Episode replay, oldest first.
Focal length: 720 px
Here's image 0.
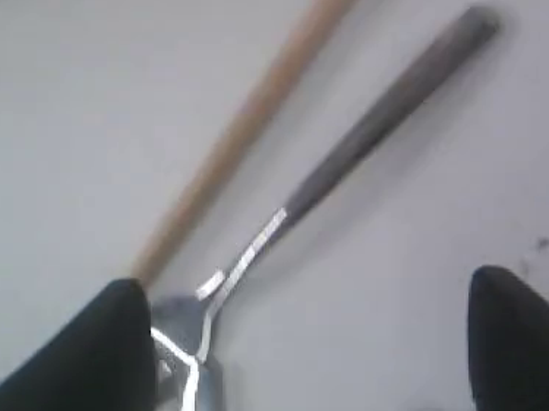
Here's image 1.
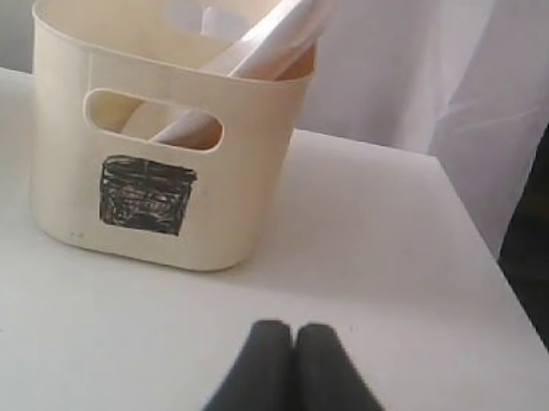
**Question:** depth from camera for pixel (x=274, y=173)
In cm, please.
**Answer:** 46.4 centimetres

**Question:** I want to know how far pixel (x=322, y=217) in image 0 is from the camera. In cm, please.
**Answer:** 19.6 centimetres

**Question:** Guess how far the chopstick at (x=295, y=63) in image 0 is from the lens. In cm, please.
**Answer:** 20.0 centimetres

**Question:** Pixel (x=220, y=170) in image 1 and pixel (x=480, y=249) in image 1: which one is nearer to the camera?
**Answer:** pixel (x=220, y=170) in image 1

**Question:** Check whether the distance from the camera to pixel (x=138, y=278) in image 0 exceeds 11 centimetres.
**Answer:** yes

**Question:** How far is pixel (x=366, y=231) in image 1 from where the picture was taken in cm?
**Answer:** 58.5 centimetres

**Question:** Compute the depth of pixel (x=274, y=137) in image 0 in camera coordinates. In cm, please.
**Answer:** 20.1 centimetres

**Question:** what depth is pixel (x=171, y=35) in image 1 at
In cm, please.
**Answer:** 63.2 centimetres

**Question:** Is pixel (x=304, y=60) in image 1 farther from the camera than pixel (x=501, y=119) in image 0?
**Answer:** yes

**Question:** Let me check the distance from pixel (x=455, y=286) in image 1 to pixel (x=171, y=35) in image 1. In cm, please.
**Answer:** 32.1 centimetres

